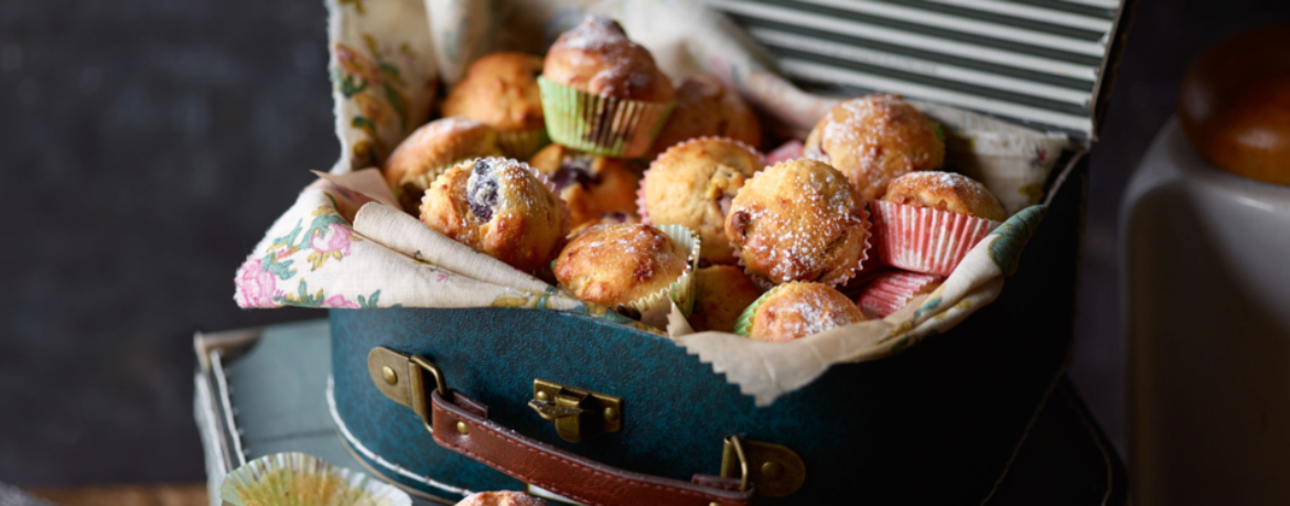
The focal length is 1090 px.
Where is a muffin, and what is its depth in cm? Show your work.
Position in the image: (798, 225)
Edges: (727, 217), (868, 232)
Size in the image = √((868 − 727)² + (232 − 217)²) = 142 px
Physical size ≈ 4.6 cm
Distance = focal length × physical size / size in the image = 1090 × 4.6 / 142 = 35.3 cm
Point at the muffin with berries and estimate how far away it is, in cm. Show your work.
Position in the image: (498, 212)
Edges: (431, 186), (563, 236)
Size in the image = √((563 − 431)² + (236 − 186)²) = 141 px
Physical size ≈ 4.6 cm
Distance = focal length × physical size / size in the image = 1090 × 4.6 / 141 = 35.6 cm
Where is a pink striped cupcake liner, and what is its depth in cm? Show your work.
Position in the image: (925, 236)
Edges: (874, 233), (985, 238)
Size in the image = √((985 − 874)² + (238 − 233)²) = 111 px
Physical size ≈ 3.6 cm
Distance = focal length × physical size / size in the image = 1090 × 3.6 / 111 = 35.4 cm
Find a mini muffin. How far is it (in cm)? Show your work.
Position in the image: (626, 265)
Edges: (555, 267), (695, 259)
Size in the image = √((695 − 555)² + (267 − 259)²) = 140 px
Physical size ≈ 4.4 cm
Distance = focal length × physical size / size in the image = 1090 × 4.4 / 140 = 34.3 cm
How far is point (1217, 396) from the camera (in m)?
0.46
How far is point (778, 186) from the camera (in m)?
0.36
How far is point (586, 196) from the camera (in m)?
0.42
